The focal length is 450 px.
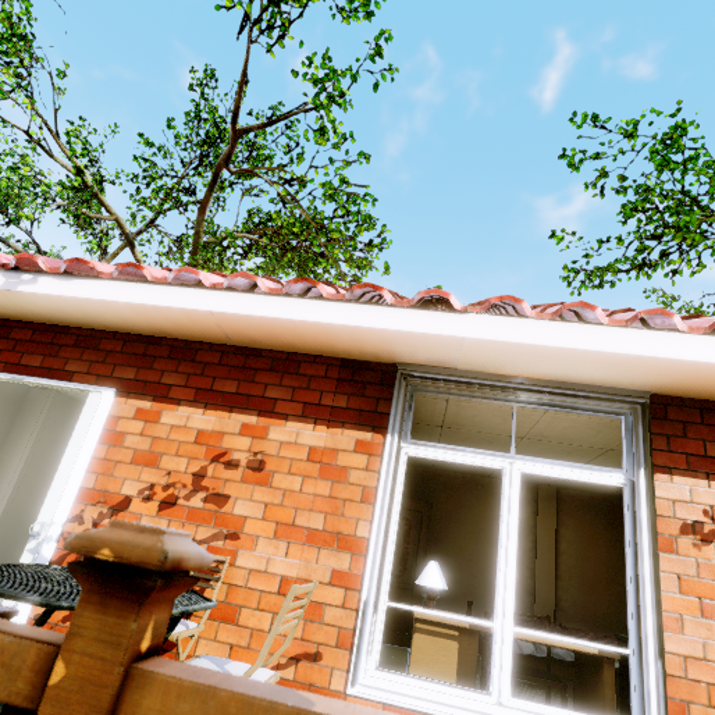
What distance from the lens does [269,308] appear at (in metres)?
3.52

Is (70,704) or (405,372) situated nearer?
(70,704)

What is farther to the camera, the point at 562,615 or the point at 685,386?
the point at 562,615

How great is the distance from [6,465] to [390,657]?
259 inches

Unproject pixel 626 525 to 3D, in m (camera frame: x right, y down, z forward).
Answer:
(1.97, 1.23, 3.17)

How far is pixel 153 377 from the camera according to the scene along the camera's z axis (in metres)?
4.09

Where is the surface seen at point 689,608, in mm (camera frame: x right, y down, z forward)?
(2225, 1689, 2866)

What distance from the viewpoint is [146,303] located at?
3.67 m

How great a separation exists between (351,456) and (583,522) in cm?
585

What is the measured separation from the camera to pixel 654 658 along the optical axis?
9.07 feet

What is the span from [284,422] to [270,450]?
259mm

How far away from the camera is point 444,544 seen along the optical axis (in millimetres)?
7506

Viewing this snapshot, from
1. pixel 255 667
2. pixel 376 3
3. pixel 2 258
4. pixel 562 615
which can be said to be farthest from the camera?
pixel 376 3

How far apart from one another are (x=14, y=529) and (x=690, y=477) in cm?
893

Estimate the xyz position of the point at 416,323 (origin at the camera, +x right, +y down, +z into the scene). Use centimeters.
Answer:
(44, -24, 332)

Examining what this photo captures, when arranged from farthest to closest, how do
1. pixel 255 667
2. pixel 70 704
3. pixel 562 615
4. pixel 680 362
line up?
pixel 562 615
pixel 680 362
pixel 255 667
pixel 70 704

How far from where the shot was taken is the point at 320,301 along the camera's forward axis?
138 inches

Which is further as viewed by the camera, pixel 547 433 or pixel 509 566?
pixel 547 433

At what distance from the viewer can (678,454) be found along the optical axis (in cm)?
330

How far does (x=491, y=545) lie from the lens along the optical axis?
7.41 metres

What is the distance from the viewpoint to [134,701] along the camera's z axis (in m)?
0.51

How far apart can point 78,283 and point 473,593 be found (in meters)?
7.06

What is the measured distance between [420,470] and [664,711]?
5.51 m
